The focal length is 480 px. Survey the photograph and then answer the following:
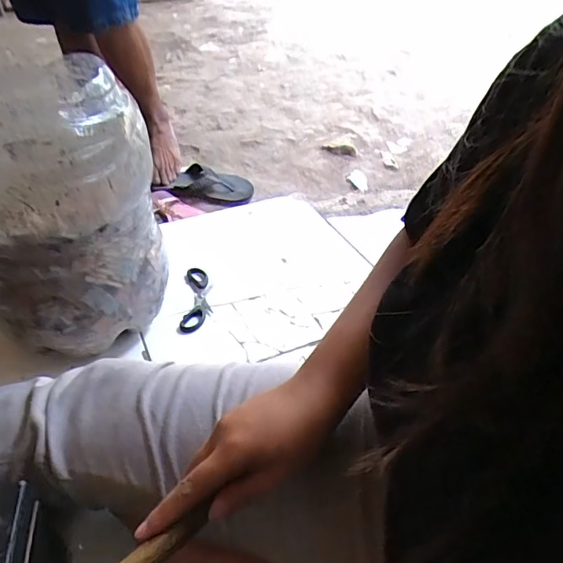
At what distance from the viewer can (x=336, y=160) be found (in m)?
1.357

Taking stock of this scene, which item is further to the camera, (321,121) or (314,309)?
(321,121)

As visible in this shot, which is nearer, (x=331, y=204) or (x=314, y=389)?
(x=314, y=389)

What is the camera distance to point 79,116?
480 millimetres

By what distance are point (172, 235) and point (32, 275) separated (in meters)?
0.387

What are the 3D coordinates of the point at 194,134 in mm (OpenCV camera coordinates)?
(-282, -479, 1543)

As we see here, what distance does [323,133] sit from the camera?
1499 millimetres

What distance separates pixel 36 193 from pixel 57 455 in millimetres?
246

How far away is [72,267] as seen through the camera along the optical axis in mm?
541

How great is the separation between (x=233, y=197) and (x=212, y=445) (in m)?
0.945

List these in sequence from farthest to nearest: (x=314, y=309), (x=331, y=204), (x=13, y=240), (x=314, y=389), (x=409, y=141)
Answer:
(x=409, y=141) → (x=331, y=204) → (x=314, y=309) → (x=13, y=240) → (x=314, y=389)

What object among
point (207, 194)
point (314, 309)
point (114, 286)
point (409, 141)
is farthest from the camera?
point (409, 141)

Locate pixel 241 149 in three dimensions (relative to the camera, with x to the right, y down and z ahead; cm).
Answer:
(-11.8, -38.3, 138.1)

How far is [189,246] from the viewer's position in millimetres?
875

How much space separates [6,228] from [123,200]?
12.5cm

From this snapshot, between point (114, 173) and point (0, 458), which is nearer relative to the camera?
point (0, 458)

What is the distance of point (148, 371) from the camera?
1.449 feet

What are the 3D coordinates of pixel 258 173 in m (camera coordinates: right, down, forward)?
(-0.065, -0.303, 1.332)

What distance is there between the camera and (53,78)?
59.7 cm

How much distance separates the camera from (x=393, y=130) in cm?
152.2

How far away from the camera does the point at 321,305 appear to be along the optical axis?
750mm

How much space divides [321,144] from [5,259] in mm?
1078

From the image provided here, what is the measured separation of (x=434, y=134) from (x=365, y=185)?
0.331 metres
